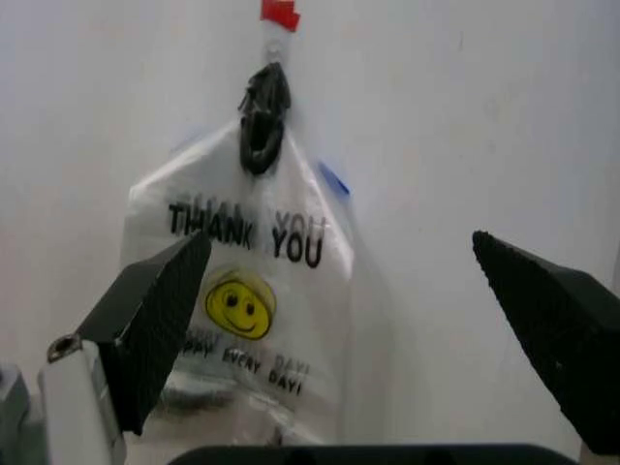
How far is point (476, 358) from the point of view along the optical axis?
1.472ft

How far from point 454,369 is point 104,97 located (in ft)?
2.042

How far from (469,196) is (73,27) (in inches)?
25.18

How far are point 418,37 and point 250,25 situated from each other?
0.243 m

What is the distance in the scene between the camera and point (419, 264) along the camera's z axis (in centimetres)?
45.3

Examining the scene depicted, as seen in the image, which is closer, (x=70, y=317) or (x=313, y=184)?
(x=313, y=184)

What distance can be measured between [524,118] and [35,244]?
0.772 meters

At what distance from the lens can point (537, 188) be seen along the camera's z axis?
43.0cm

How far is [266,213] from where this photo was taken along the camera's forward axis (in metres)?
0.442

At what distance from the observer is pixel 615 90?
41.4cm

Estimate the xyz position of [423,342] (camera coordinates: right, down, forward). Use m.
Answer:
(0.171, 0.118, 0.456)

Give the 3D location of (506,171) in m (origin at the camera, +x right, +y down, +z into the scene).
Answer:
(0.278, -0.064, 0.434)

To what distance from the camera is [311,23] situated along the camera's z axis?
45.7 cm

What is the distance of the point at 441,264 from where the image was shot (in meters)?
0.449

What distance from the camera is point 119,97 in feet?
1.628

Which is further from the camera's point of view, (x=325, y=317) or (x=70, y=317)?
(x=70, y=317)

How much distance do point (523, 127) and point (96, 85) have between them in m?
0.642

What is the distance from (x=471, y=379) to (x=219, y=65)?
1.667 ft

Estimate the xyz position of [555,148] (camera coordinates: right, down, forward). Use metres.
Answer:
(0.341, -0.087, 0.425)

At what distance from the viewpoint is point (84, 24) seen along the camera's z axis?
498 mm
